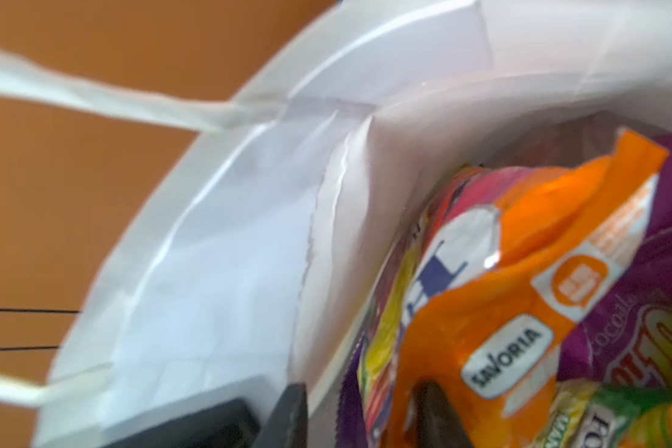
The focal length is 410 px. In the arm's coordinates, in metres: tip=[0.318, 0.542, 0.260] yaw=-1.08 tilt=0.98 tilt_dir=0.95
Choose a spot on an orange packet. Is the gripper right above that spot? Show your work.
Orange packet: at (503, 322)
Spot straight below the gripper: (553, 367)
Error right in the picture ≈ 0.034 m, ignoring height (the point only appears left of the landing spot because of the viewpoint)
Error up in the picture ≈ 0.017 m
Picture right, in the arm's axes = (cos(yaw), sin(yaw)) = (cos(-1.08), sin(-1.08)) = (0.471, -0.882)
Picture up, in the arm's axes = (-sin(yaw), cos(yaw)) = (0.882, 0.471)
Move = error right * picture right + error up * picture up = 0.034 * (0.471, -0.882) + 0.017 * (0.882, 0.471) = (0.031, -0.022) m
New position = tip + move = (0.318, 0.542) + (0.031, -0.022) = (0.349, 0.520) m
Distance to move = sqrt(0.031^2 + (-0.022)^2) = 0.038 m
Lined up (within 0.02 m)? 0.038 >= 0.02, so no
